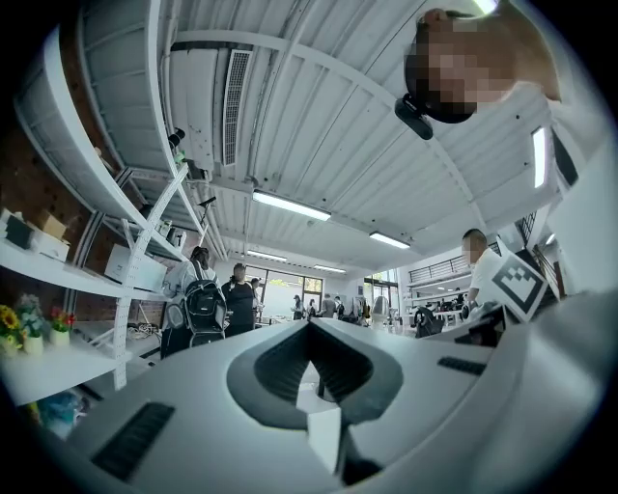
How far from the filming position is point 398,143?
1.371 m

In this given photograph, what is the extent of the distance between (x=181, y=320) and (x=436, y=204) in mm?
3795

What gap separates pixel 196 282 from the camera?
927 millimetres

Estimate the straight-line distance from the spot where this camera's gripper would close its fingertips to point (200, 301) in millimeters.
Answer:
1256

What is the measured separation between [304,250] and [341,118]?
3.467 m

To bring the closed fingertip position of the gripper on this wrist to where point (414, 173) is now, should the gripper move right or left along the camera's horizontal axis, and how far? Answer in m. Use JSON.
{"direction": "right", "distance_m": 1.506}

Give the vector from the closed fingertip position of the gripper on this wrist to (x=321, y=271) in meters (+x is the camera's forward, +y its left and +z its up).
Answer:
(4.990, -0.408, -0.829)

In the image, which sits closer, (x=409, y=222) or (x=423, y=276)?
(x=409, y=222)

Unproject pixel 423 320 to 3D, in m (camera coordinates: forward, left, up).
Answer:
(0.942, -0.938, -0.611)

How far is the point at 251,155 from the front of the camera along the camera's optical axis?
1717 mm

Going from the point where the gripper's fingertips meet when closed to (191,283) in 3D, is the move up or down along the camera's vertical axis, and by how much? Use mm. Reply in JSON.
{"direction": "down", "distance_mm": 222}

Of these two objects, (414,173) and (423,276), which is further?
(423,276)

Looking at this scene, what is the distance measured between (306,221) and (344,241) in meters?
1.275

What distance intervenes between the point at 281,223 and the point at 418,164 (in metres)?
2.754

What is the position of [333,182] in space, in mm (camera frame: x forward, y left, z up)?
(2087, -368, 973)

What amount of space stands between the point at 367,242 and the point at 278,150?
3.043 metres

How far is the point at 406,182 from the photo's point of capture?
6.174 ft

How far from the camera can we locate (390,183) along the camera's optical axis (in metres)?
1.960

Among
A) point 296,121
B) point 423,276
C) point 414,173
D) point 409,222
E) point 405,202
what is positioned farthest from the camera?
point 423,276

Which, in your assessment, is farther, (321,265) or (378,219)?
(321,265)

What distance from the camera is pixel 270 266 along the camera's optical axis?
484.9 cm

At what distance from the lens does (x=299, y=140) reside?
1.511m

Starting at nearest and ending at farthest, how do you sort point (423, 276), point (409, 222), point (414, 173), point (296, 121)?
1. point (296, 121)
2. point (414, 173)
3. point (409, 222)
4. point (423, 276)

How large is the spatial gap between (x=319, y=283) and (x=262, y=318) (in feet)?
7.848

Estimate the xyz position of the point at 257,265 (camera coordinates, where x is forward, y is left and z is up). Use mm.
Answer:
(4776, 1770, -650)

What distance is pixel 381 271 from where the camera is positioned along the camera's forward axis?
4526 mm

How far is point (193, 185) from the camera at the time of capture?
65.48 inches
